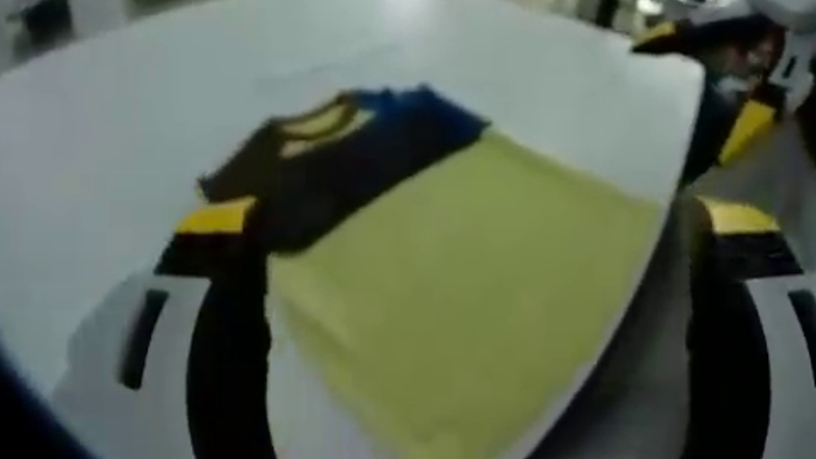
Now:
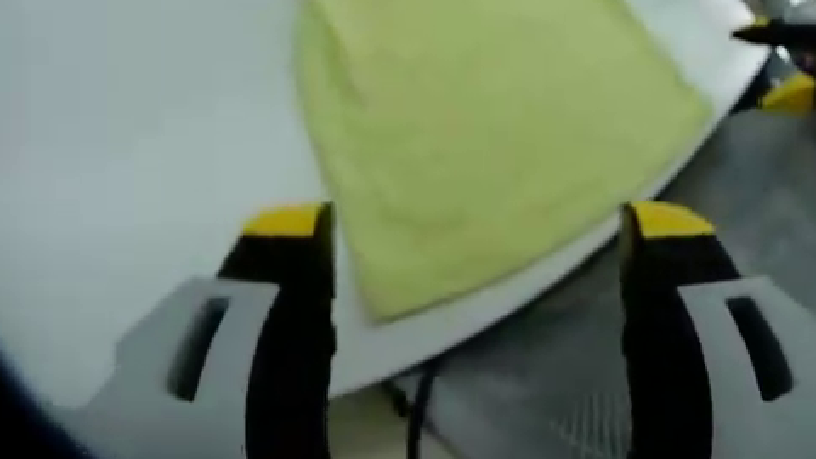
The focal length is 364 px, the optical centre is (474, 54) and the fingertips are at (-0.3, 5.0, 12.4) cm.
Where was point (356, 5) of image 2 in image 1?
[320, 291]
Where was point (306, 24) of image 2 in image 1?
[293, 329]
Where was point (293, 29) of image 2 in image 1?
[288, 341]
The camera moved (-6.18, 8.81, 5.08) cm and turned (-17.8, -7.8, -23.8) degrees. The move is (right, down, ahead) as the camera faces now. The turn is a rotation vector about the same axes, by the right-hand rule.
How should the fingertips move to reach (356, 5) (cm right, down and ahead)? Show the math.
In image 1: (320, 291)
Lens distortion: too large to triangulate
Depth by eye ≈ 24.3 cm
Right of the camera ≈ -8.3 cm
Down from the camera ≈ -3.4 cm
Offset = (right, down, depth) − fingertips = (-8.3, -3.4, 24.3) − (-0.3, 5.0, 12.4) = (-8.0, -8.4, 11.9) cm
If I closed now, would that point be between the fingertips? no
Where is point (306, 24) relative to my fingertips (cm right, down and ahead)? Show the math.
In image 1: (293, 329)
Lens distortion: too large to triangulate
Depth by eye ≈ 21.4 cm
Right of the camera ≈ -10.7 cm
Down from the camera ≈ -1.9 cm
Offset = (right, down, depth) − fingertips = (-10.7, -1.9, 21.4) − (-0.3, 5.0, 12.4) = (-10.4, -6.9, 9.0) cm
If I closed now, would that point be between the fingertips? no
